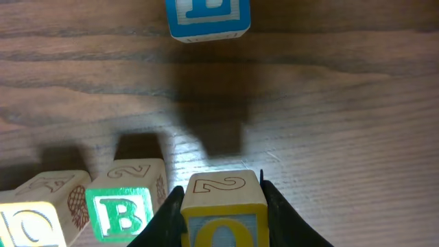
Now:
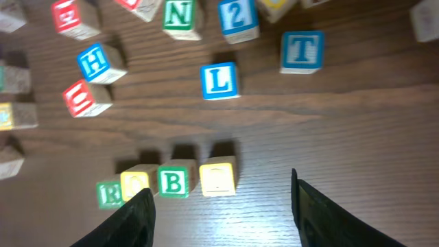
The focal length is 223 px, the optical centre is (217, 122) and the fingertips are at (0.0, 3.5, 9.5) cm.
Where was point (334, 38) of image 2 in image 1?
out of view
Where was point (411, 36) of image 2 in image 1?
out of view
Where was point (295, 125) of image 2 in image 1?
[338, 92]
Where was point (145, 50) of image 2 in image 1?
out of view
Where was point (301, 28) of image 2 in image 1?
out of view
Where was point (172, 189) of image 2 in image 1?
[123, 228]
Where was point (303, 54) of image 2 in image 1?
out of view
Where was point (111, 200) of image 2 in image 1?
out of view
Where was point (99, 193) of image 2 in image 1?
out of view
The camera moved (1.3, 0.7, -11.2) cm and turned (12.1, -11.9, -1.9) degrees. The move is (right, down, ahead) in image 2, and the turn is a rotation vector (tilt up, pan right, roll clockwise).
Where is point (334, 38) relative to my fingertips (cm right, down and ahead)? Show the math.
In image 1: out of view, so can't triangulate
Depth by eye ≈ 20.3 cm
Right of the camera ≈ 10.8 cm
Down from the camera ≈ -7.7 cm
From the fingertips = (right, down, depth) − fingertips = (10.8, -7.7, 20.3) − (0.0, 3.5, 9.5) = (10.8, -11.2, 10.8) cm
Would the fingertips close on that exact spot? no
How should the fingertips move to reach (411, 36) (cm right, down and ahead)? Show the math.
In image 1: out of view, so can't triangulate
Depth by eye ≈ 19.0 cm
Right of the camera ≈ 16.7 cm
Down from the camera ≈ -7.4 cm
From the fingertips = (right, down, depth) − fingertips = (16.7, -7.4, 19.0) − (0.0, 3.5, 9.5) = (16.7, -10.9, 9.5) cm
Would the fingertips close on that exact spot? no
